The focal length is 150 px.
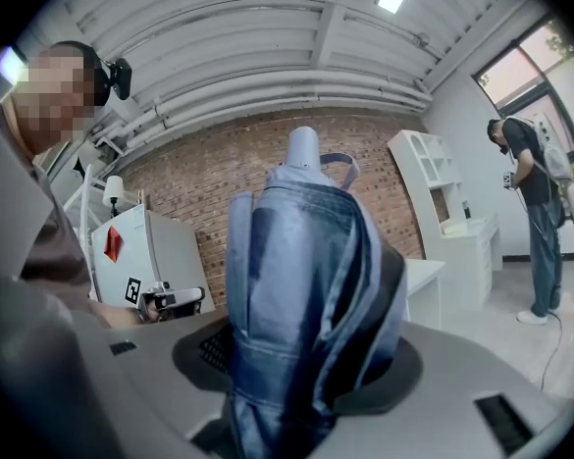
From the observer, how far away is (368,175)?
1.338 m

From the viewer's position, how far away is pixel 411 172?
3.807 feet

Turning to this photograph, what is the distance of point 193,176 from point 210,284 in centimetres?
98.8

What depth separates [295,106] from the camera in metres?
1.387

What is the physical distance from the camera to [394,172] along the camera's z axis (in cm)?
137.1

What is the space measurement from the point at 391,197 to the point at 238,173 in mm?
1527

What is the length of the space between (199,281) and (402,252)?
6.111 ft

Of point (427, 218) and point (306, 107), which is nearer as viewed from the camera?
point (427, 218)

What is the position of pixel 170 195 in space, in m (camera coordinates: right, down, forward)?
(-1.099, -0.321, 1.179)

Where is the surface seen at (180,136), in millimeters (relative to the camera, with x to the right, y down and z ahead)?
(-1160, -1000, 1256)

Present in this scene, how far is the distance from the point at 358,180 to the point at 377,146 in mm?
580

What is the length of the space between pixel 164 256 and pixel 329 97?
200.8 cm

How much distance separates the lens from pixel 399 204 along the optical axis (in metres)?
1.326

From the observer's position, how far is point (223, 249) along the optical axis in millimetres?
1161

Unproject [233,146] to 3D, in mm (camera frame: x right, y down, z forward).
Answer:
(-521, -793, 1273)

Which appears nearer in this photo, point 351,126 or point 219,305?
point 219,305

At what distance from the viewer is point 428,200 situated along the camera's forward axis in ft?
3.479

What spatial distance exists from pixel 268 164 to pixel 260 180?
0.589 ft

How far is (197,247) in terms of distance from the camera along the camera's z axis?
3.766ft

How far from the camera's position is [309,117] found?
1380 millimetres
